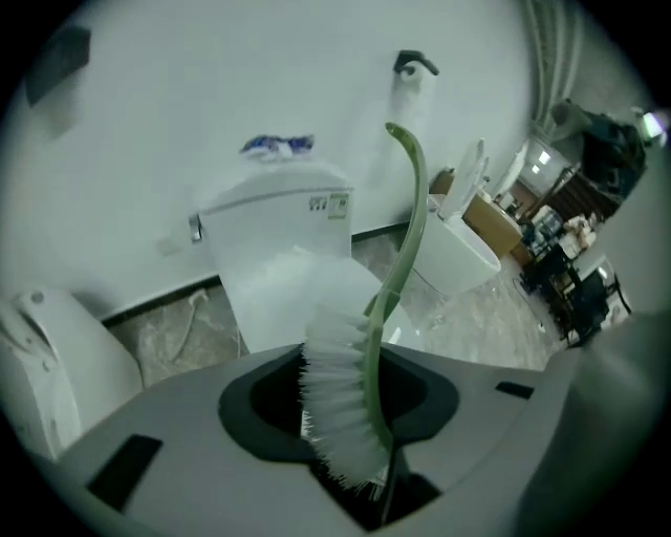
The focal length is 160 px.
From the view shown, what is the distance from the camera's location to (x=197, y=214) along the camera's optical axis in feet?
0.781

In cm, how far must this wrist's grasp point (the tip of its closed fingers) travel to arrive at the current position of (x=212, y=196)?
32.7

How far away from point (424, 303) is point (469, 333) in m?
0.451

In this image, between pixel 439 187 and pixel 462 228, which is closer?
pixel 462 228

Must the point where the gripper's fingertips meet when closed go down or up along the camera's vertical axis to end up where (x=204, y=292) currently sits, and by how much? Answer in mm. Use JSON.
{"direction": "down", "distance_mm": 80}

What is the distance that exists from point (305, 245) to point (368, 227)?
2.647ft

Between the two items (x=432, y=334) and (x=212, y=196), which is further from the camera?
(x=432, y=334)

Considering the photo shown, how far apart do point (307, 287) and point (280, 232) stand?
0.516 feet

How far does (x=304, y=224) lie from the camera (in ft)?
1.342

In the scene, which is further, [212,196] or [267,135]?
[267,135]

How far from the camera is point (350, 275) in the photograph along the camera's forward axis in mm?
452

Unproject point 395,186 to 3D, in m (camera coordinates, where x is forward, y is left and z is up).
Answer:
(0.941, -0.385, 0.529)

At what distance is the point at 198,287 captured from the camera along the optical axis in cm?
67.5

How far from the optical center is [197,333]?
1.939 ft

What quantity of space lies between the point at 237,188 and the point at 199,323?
2.449 ft

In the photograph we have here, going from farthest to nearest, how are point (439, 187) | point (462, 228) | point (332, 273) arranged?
1. point (439, 187)
2. point (462, 228)
3. point (332, 273)

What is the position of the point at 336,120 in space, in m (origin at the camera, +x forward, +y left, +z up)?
(0.466, 0.003, 0.545)

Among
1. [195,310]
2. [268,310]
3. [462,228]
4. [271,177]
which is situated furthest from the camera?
[462,228]

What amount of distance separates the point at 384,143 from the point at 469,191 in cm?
62.2

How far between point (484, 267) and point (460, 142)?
3.242 ft

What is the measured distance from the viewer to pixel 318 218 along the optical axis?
1.360ft

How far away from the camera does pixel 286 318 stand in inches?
13.41

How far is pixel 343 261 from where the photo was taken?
496 mm

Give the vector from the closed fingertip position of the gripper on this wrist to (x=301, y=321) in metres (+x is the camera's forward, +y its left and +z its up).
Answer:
(0.232, 0.087, -0.069)

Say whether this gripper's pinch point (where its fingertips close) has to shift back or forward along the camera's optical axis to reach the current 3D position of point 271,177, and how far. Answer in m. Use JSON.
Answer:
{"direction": "forward", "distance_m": 0.169}

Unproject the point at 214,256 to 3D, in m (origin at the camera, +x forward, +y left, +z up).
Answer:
(0.294, 0.264, 0.023)

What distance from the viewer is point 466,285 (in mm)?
906
